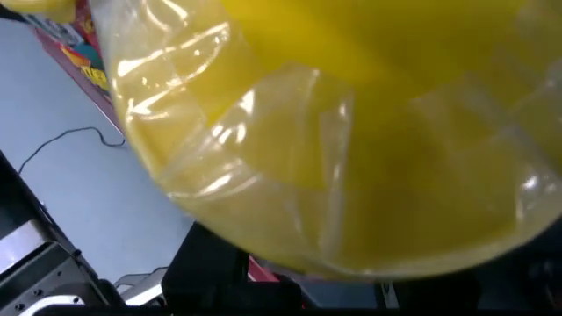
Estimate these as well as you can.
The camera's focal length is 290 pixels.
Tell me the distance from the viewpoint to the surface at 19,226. The depth is 43.5 cm.
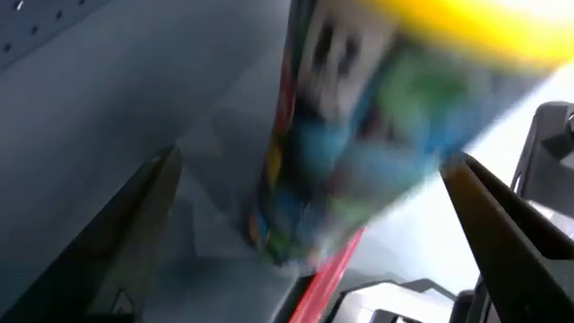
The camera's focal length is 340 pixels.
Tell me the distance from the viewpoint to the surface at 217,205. The depth is 24.6 cm.
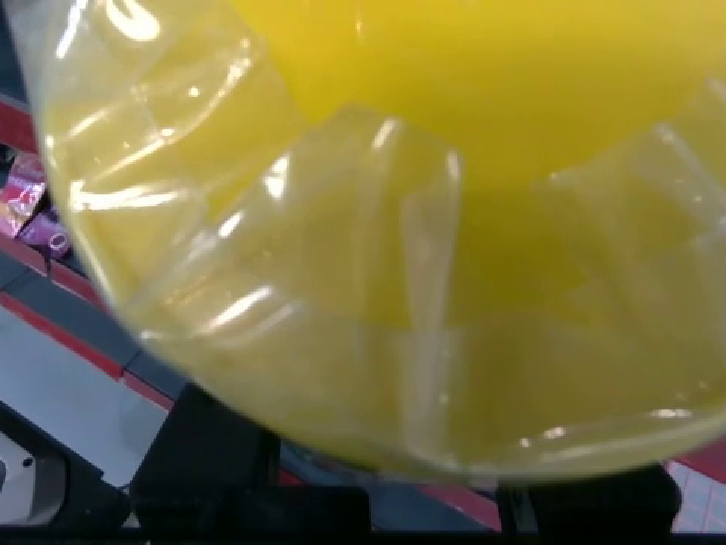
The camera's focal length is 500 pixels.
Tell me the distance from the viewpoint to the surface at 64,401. The depth is 120.5 cm.
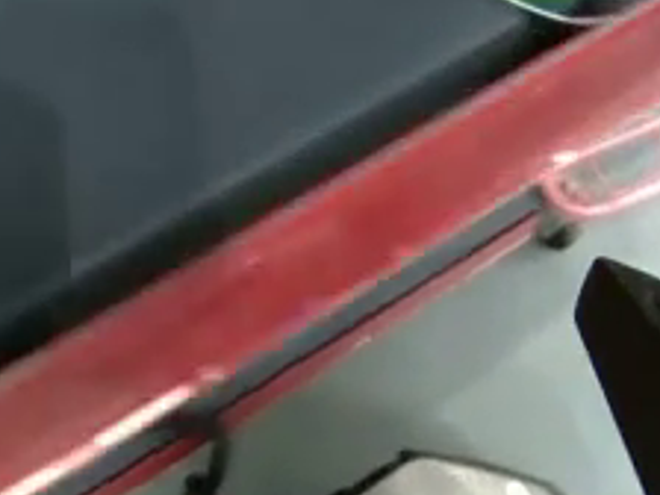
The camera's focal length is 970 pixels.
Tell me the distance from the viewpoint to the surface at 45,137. The depth is 19.2 cm.
